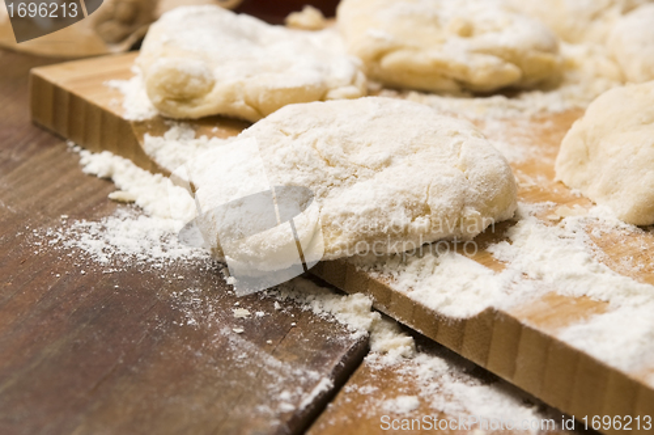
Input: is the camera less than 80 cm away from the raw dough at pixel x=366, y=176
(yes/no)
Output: yes
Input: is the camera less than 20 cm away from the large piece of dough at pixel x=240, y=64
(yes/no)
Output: no
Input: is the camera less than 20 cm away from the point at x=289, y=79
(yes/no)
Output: no
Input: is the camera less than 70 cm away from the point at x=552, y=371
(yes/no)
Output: yes
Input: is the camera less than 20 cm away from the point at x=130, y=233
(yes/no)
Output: no
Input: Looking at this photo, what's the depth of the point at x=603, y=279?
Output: 12.9 in.
